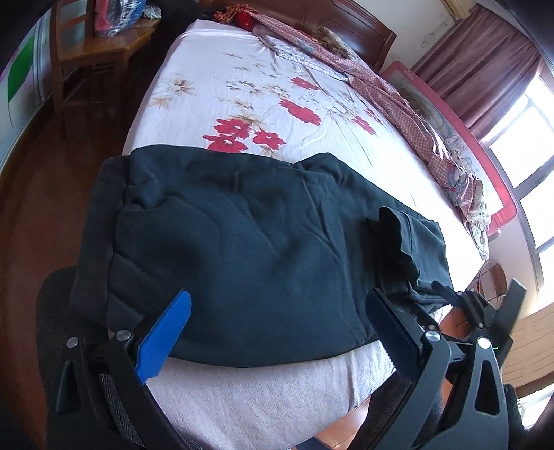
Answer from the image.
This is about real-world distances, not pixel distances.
The direct distance between the spot at (x=339, y=268) and the spot at (x=279, y=72) works out to 607mm.
Measured point to point, the spot at (x=357, y=320) and the spot at (x=238, y=368) are 139mm apart.
The spot at (x=357, y=320) is at a depth of 215mm.
A string stretched from the spot at (x=220, y=141) to the spot at (x=230, y=138) would measure 18mm.
